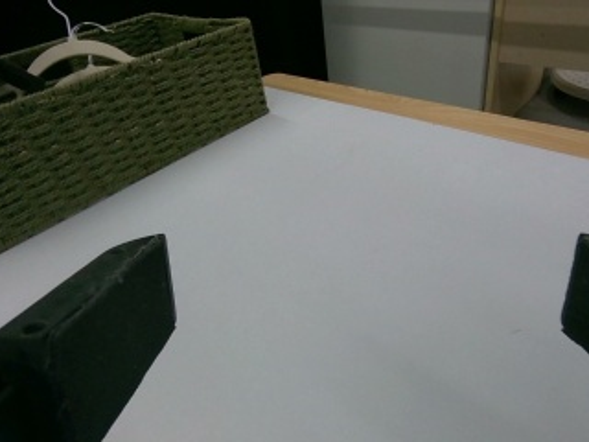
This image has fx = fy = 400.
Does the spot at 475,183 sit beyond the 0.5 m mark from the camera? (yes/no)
no
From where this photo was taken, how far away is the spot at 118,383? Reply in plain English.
Somewhere near 0.075 m.
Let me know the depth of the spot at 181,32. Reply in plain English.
0.614 m or so.
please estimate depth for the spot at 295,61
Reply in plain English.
I'd say 1.662 m.
